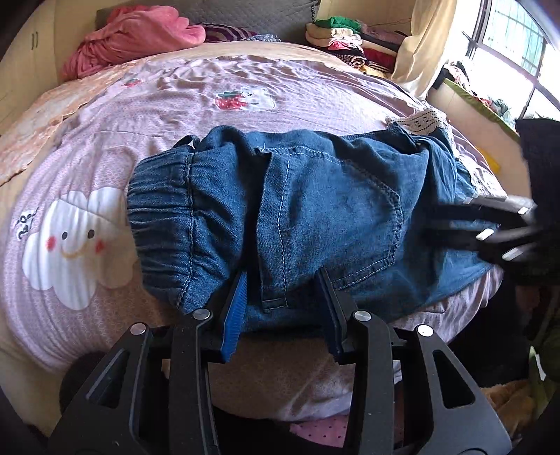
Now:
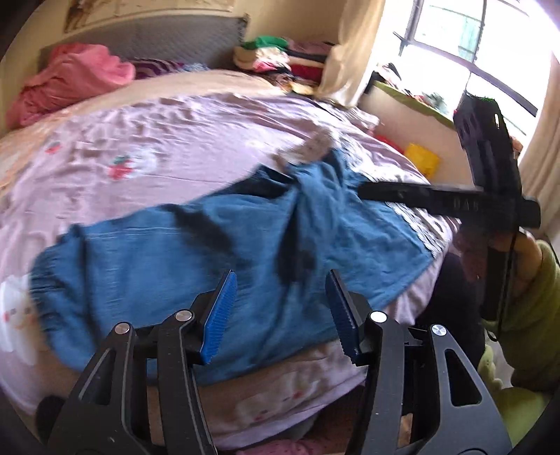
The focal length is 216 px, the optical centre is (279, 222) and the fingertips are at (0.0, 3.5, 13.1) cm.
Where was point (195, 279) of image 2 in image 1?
[364, 214]
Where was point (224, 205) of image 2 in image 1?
[379, 147]
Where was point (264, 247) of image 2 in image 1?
[416, 192]
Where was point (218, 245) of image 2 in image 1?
[383, 184]
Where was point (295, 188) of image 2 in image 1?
[427, 150]
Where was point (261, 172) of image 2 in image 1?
[399, 128]
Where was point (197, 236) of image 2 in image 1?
[362, 172]
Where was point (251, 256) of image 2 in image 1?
[409, 198]
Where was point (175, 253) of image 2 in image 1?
[342, 185]
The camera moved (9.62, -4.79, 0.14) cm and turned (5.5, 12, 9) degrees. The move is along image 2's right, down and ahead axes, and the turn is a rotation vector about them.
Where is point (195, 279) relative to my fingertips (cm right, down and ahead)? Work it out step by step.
Match in image 1: (364, 214)
Lens distortion: too large to triangulate
Depth ≈ 16.5 cm
Right of the camera ≈ -6.9 cm
Down from the camera ≈ 4.7 cm
From the fingertips = (right, down, depth) - fingertips = (-6.9, 4.7, 16.5) - (0.0, 3.5, 13.1) = (-6.9, 1.2, 3.4) cm
Would the fingertips close on that exact spot? no
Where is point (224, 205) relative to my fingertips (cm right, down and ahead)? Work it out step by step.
Match in image 1: (379, 147)
Lens distortion: too large to triangulate
Depth ≈ 19.5 cm
Right of the camera = (x - centre x) · depth / focal length = (224 - 279) · 19.5 / 216 = -5.0 cm
Down from the camera = (y - centre y) · depth / focal length = (205 - 222) · 19.5 / 216 = -1.5 cm
From the fingertips = (right, down, depth) - fingertips = (-5.0, -1.5, 19.5) - (0.0, 3.5, 13.1) = (-5.0, -5.0, 6.4) cm
Would the fingertips close on that exact spot? no
